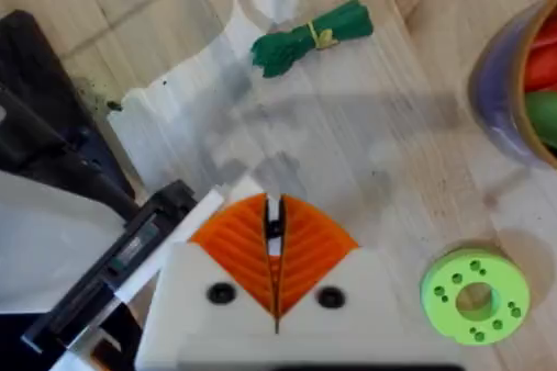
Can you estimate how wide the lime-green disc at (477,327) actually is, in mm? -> 87 millimeters.
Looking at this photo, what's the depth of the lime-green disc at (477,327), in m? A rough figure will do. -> 0.36 meters.
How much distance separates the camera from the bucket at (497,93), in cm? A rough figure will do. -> 28 centimeters.
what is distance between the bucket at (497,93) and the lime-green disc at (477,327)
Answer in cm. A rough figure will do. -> 21 centimeters.
